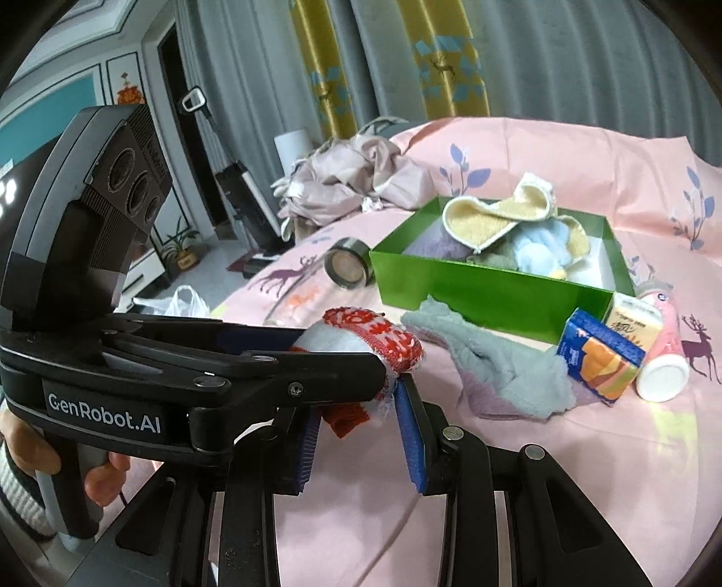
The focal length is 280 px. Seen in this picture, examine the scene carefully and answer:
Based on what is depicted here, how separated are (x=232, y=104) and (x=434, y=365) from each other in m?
1.683

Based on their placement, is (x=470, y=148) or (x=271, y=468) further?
(x=470, y=148)

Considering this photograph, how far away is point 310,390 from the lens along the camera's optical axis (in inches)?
3.12

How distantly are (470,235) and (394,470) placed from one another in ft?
0.702

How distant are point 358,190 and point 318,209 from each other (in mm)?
103

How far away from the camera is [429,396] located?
0.209 metres

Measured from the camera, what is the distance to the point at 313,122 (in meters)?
1.060

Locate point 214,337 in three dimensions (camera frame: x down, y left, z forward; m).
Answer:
(0.015, 0.075, 0.131)

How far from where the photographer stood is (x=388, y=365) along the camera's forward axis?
0.109 metres

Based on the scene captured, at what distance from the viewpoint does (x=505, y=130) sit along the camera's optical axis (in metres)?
0.439

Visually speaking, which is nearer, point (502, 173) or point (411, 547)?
point (411, 547)

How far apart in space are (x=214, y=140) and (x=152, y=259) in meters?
0.930

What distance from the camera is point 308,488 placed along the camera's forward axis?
160 millimetres

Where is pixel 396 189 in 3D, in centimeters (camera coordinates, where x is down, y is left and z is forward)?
(-25.0, -8.1, 54.2)

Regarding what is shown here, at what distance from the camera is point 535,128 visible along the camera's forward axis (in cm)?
40.3

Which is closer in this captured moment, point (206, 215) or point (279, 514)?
point (279, 514)

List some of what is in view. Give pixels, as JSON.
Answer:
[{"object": "pink bottle", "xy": [664, 356]}]

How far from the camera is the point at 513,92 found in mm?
613
